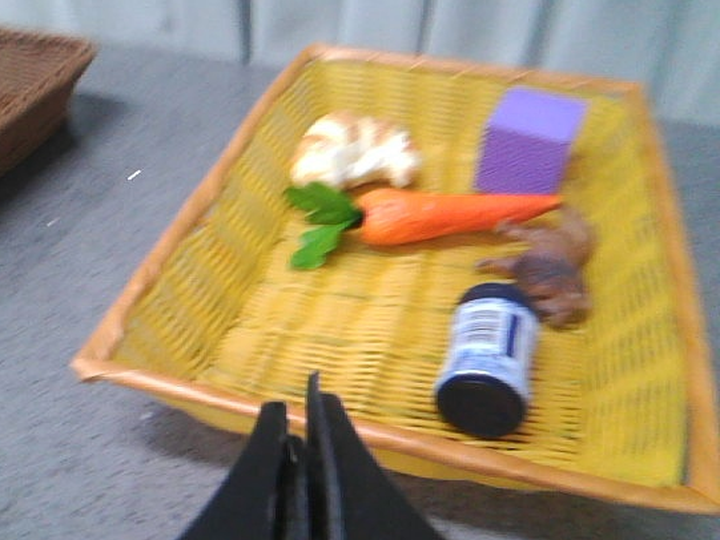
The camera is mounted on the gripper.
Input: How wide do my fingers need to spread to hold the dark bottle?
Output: Around 0.042 m, I'd say.
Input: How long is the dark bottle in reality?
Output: 0.087 m.
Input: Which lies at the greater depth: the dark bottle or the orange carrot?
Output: The farther one is the orange carrot.
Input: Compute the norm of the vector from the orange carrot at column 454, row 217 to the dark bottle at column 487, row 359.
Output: It's about 0.151 m.
